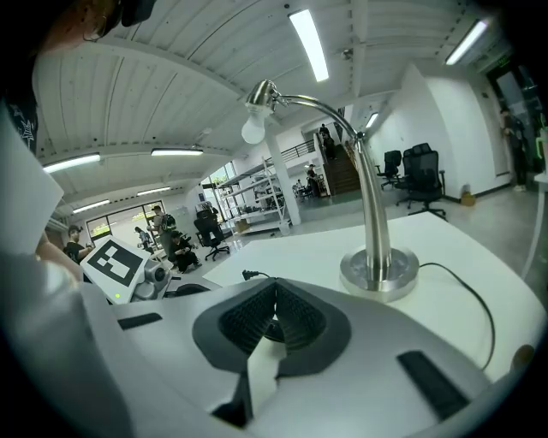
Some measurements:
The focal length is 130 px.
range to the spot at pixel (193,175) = 4.77 metres
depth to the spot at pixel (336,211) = 3.31 metres
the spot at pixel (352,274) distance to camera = 0.21 metres
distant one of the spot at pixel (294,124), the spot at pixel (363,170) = the spot at pixel (294,124)
